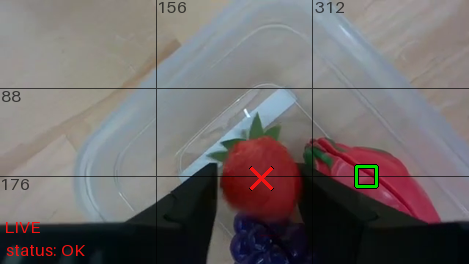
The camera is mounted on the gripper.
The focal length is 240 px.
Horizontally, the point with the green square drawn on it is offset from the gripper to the right.
